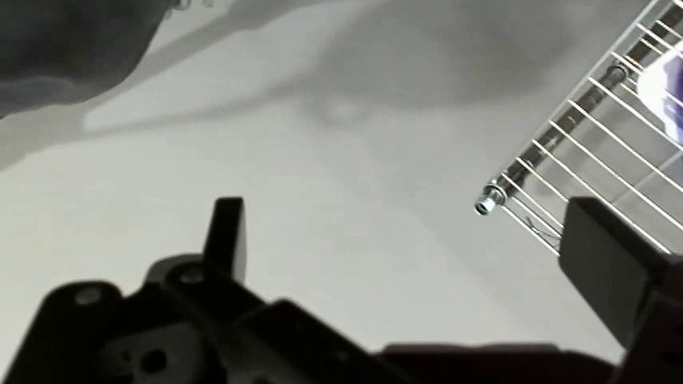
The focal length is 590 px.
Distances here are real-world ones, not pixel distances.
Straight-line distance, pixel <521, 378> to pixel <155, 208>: 62.8 cm.
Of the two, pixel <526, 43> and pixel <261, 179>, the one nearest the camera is pixel <261, 179>.
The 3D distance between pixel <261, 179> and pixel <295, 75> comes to 17.8 cm.
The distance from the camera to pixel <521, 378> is 9.4 cm.
